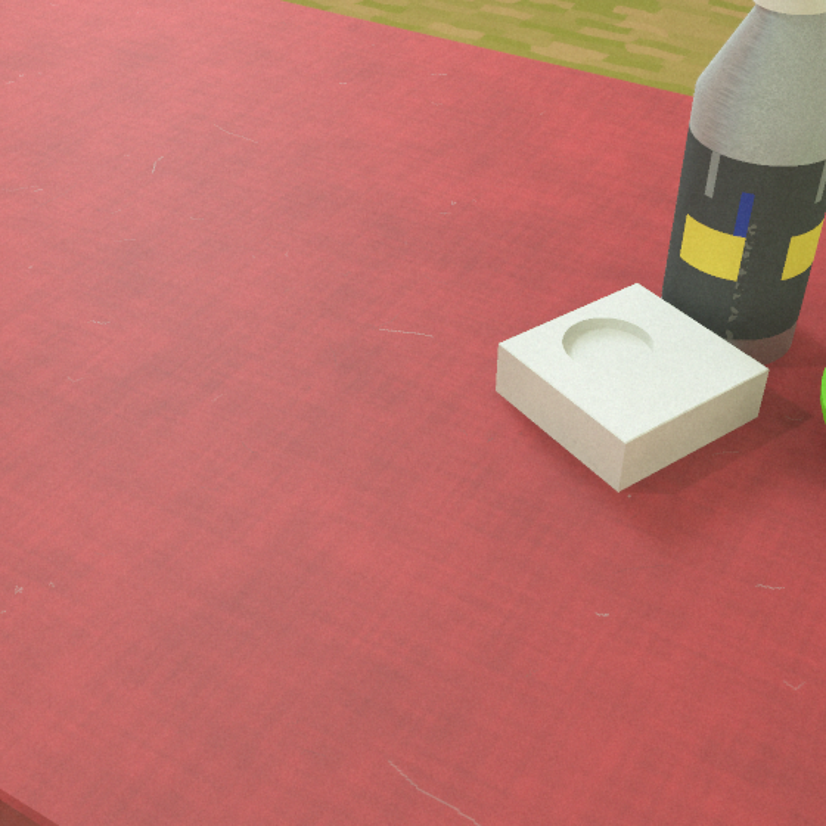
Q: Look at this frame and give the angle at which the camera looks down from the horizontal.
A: About 40 deg.
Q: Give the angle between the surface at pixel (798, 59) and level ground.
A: About 62 deg.
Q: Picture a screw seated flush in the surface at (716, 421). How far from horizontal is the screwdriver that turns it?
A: About 0 deg.
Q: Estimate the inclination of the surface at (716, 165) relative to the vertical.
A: About 0 deg.
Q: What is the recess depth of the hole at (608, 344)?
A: About 5 millimetres.
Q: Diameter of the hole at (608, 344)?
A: About 37 millimetres.
